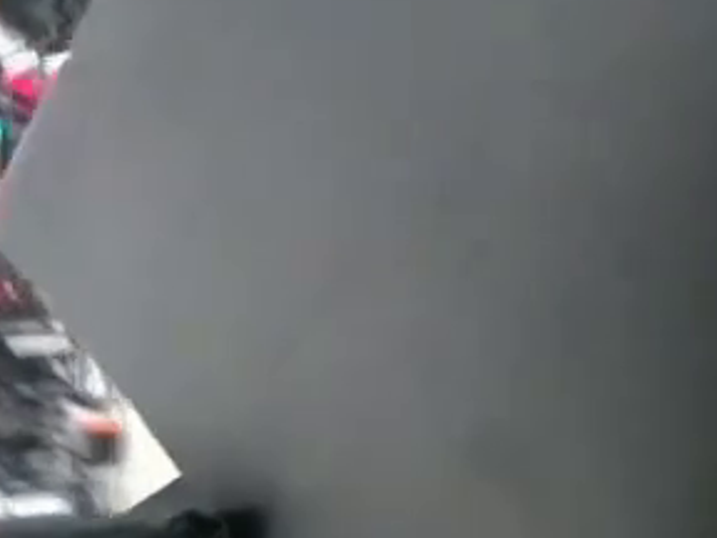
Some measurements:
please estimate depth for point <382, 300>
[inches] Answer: about 2.7 in
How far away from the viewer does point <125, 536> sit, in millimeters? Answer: about 36 mm
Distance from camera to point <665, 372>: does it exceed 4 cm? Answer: yes
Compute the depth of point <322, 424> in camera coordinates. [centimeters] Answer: about 6.9 cm
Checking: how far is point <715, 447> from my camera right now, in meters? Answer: about 0.057 m
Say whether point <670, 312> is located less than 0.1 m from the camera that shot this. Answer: yes
